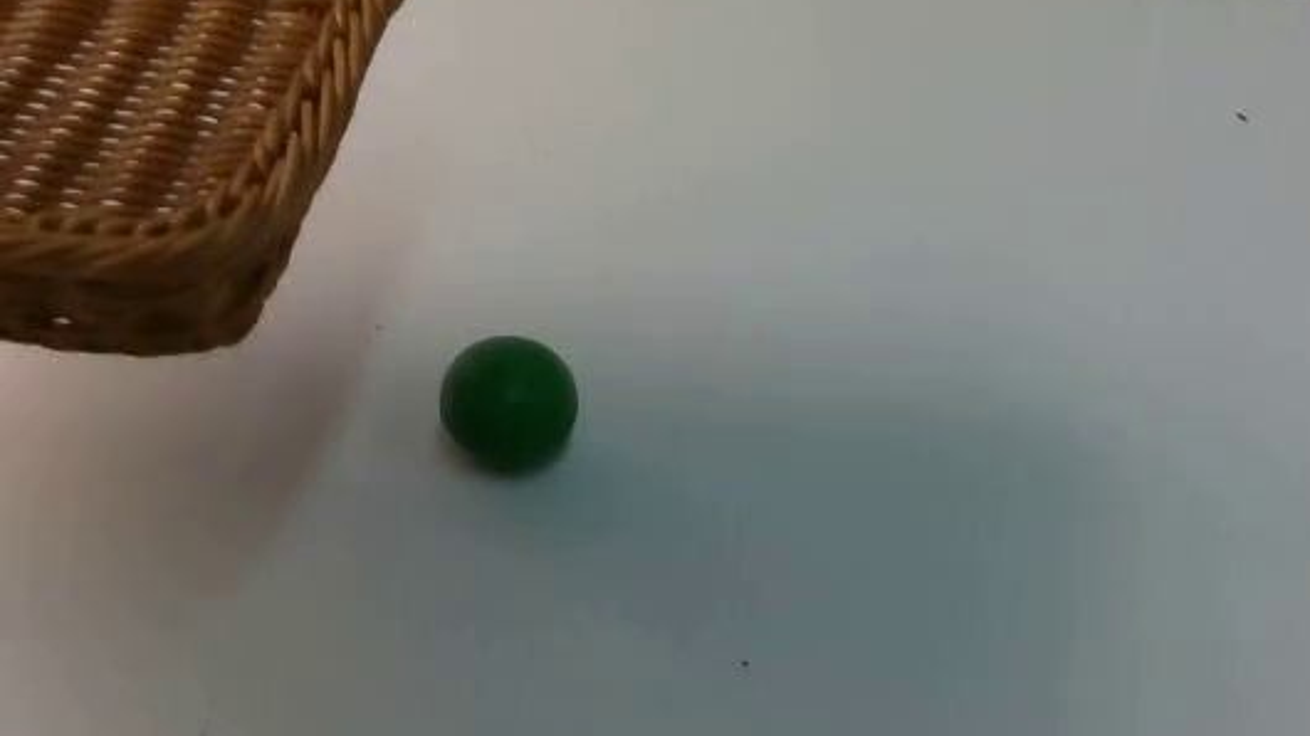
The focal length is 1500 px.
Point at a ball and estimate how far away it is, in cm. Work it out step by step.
Location: (510, 401)
Opposite edges: (510, 337), (510, 475)
Apparent span = 475 - 337 = 138 px
Real span ≈ 4.5 cm
Distance from the camera = focal length × real span / apparent span = 1500 × 4.5 / 138 = 48.9 cm
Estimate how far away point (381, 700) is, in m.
0.44
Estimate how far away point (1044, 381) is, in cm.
55.0
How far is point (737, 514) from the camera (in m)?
0.50
